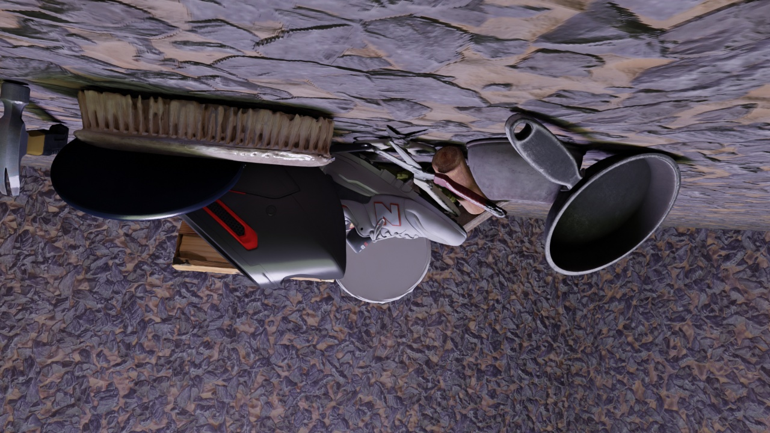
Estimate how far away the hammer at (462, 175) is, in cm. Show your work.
Opposite edges: (437, 150), (484, 220)
Actual span across the line of sight ≈ 12.9 cm
Span in the image = √((484 - 437)² + (220 - 150)²) = 84 px
Focal length ≈ 550 px
Distance = focal length × actual span / span in the image = 550 × 12.9 / 84 = 84.5 cm
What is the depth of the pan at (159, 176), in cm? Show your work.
Opposite edges: (51, 164), (232, 188)
Actual span across the line of sight ≈ 21.3 cm
Span in the image = √((232 - 51)² + (188 - 164)²) = 183 px
Distance = focal length × actual span / span in the image = 550 × 21.3 / 183 = 64.0 cm
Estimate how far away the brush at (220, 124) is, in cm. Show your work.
Opposite edges: (80, 117), (330, 142)
Actual span across the line of sight ≈ 26.8 cm
Span in the image = √((330 - 80)² + (142 - 117)²) = 251 px
Distance = focal length × actual span / span in the image = 550 × 26.8 / 251 = 58.7 cm
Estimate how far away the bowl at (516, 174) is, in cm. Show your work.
Opposite edges: (473, 140), (547, 204)
Actual span across the line of sight ≈ 12.2 cm
Span in the image = √((547 - 473)² + (204 - 140)²) = 98 px
Distance = focal length × actual span / span in the image = 550 × 12.2 / 98 = 68.5 cm
